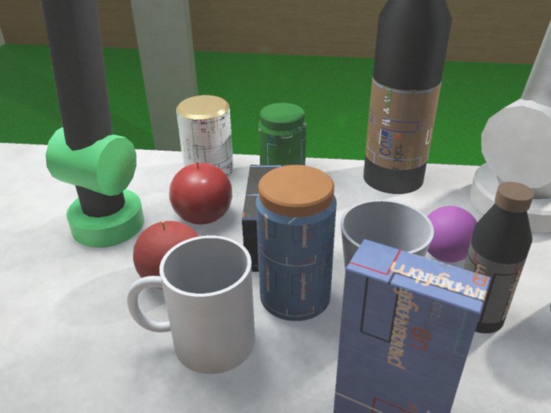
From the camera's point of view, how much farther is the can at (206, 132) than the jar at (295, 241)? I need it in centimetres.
23.7cm
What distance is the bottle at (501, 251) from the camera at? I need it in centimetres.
47.4cm
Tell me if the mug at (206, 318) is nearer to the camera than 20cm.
no
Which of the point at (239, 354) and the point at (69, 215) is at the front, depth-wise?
the point at (239, 354)
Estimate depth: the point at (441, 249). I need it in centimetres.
59.1cm
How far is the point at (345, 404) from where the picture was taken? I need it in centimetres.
42.9cm
